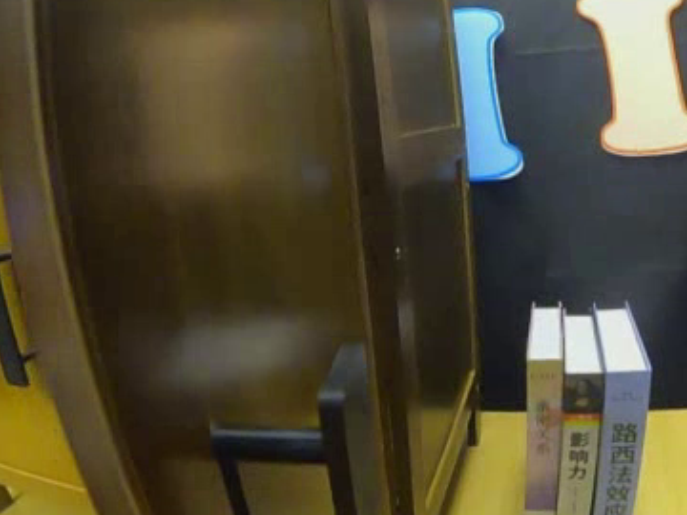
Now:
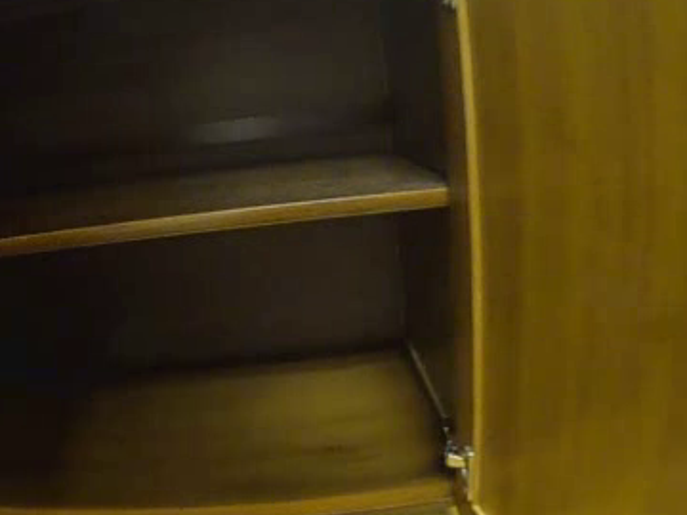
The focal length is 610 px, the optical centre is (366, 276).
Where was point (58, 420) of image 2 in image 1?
hidden
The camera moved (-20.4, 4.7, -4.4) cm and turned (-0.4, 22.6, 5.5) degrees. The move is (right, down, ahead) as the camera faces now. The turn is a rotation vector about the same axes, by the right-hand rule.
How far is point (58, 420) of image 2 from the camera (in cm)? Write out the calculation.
Same point in image 1: hidden, so can't triangulate
Depth ≈ 61.1 cm
